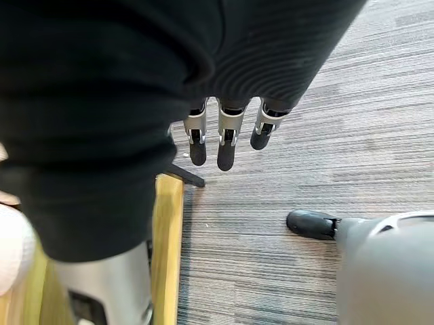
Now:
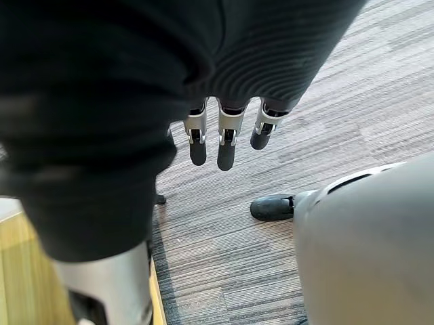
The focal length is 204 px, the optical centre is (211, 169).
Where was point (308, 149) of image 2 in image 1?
[368, 177]
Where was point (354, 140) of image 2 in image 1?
[424, 181]
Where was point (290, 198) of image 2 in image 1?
[334, 220]
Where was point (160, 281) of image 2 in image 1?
[180, 256]
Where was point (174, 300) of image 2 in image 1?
[187, 279]
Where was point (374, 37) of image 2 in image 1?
out of view
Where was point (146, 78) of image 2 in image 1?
on the gripper
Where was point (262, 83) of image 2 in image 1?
on the gripper
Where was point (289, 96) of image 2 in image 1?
on the gripper
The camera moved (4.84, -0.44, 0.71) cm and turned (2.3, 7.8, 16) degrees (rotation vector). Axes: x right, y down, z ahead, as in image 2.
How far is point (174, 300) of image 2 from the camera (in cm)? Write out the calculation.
Match in image 1: (187, 279)
Lens distortion: small
Corrected for the turn = (187, 279) rotated by (-2.3, -7.8, -16) degrees = (192, 298)
Parallax in x = 192 − 174 = 18 px
Pixels from centre = 192 − 211 = -19 px
Depth = (focal length × move right − pixels from centre × move ahead) ÷ parallax = (204 × 4.84 − (-19) × 0.71) ÷ 18 = (987.36 − (-13.49)) ÷ 18 = 1000.85 ÷ 18 = 55.6 cm
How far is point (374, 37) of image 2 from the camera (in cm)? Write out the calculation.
Match in image 1: out of view, so can't triangulate
Estimated depth ≈ 51.0 cm
